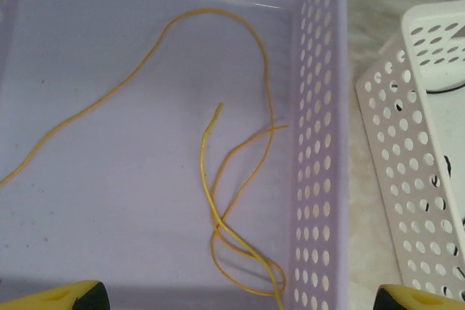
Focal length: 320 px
Q1. left or right: which way must the purple basket seen at (x=107, y=207) be moved to line up with the gripper? Return JSON.
A1. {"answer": "right"}

Q2. Seen from the wrist camera, is moving the white basket seen at (x=425, y=57) toward the purple basket seen at (x=107, y=207) a move to the right or to the left? Return JSON.
A2. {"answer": "left"}

Q3. On screen, is the purple basket seen at (x=107, y=207) positioned down or up compared with the white basket seen at (x=425, y=57)? Return JSON.
A3. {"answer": "down"}

